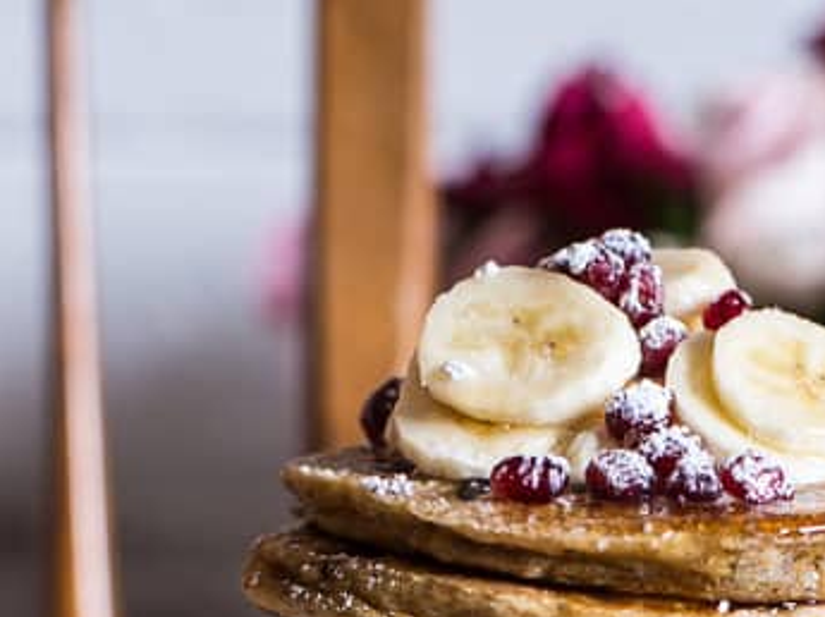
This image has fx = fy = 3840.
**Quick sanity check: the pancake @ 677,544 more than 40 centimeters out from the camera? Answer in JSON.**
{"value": true}

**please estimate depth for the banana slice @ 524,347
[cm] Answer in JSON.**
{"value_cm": 59.1}

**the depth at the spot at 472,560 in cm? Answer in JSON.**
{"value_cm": 57.2}

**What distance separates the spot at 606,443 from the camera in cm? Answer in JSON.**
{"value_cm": 58.7}

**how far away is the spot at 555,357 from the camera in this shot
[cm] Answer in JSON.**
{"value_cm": 58.9}

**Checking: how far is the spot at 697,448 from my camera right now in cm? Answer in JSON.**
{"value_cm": 58.0}

